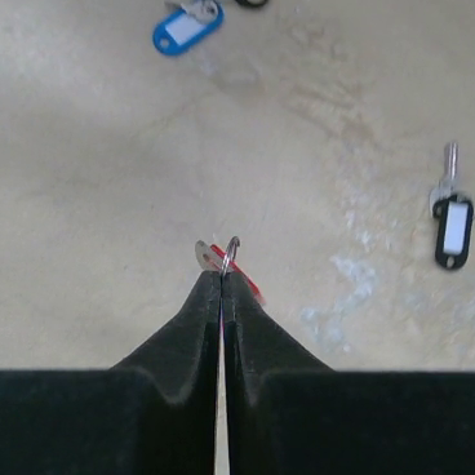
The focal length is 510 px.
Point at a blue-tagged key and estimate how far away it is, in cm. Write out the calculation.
Location: (198, 20)
Edge pixels: (156, 48), (216, 3)
Apparent span = √((216 − 156)² + (48 − 3)²) = 75 px
Physical span ≈ 4.7 cm
Depth = focal length × physical span / apparent span = 510 × 4.7 / 75 = 32.0 cm
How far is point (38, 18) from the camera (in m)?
0.294
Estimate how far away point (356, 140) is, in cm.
31.7
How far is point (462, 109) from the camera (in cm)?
33.3
